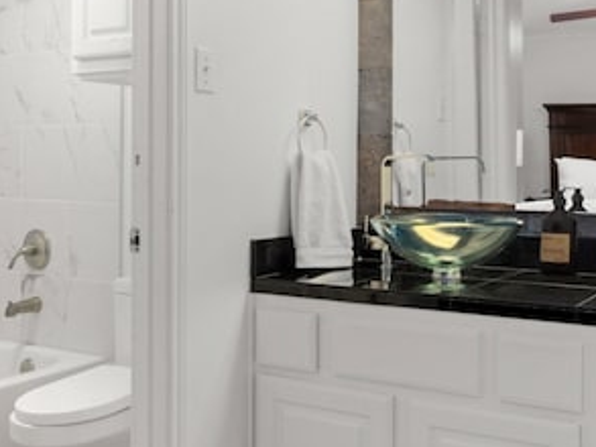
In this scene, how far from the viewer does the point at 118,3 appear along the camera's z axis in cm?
275

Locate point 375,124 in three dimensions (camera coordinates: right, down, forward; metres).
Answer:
(0.26, -0.33, 2.76)

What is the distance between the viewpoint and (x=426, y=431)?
81.5 inches

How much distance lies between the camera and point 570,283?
7.12ft

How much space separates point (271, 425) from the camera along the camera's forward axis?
2363 mm

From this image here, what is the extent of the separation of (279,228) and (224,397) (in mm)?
509

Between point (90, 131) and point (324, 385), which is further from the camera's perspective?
point (90, 131)

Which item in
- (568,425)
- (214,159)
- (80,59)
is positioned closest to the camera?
(568,425)

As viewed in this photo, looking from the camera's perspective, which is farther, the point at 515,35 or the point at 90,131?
the point at 90,131

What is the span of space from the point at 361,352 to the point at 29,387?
1.60m

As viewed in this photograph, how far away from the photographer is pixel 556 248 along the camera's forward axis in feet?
7.58

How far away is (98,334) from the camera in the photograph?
3507mm

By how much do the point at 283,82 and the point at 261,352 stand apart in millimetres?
790

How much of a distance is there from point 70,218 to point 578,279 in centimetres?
217

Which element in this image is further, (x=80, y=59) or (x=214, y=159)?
(x=80, y=59)

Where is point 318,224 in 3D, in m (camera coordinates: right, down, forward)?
(0.06, 0.00, 2.49)

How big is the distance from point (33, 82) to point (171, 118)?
70.4 inches

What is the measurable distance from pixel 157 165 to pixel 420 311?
751 millimetres

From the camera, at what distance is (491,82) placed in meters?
2.53

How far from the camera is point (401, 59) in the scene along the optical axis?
271 cm

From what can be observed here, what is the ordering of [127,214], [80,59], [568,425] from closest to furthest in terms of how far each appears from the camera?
[568,425] < [80,59] < [127,214]

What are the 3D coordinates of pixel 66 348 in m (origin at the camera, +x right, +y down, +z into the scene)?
(-0.94, 0.51, 3.61)

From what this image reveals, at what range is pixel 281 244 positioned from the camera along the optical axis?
2.48 m
